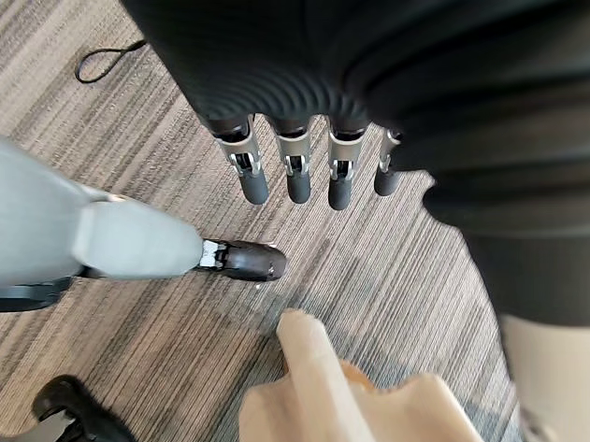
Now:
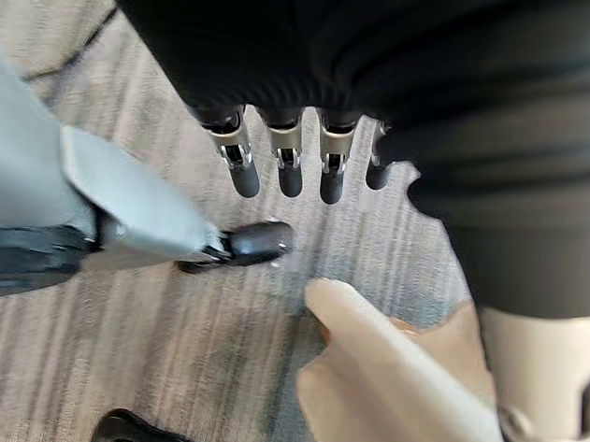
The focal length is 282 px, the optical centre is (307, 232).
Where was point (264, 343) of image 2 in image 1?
[228, 353]
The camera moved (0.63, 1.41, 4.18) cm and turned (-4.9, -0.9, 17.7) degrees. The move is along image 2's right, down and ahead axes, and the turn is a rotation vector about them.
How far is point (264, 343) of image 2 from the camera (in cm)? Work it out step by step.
Same point in image 1: (228, 353)
Lens distortion: small
Corrected for the turn = (228, 353) rotated by (4.9, 0.9, -17.7) degrees = (271, 342)
Shift in x = 271 − 264 = 7 px, too small to triangulate
Estimated depth ≈ 49.7 cm
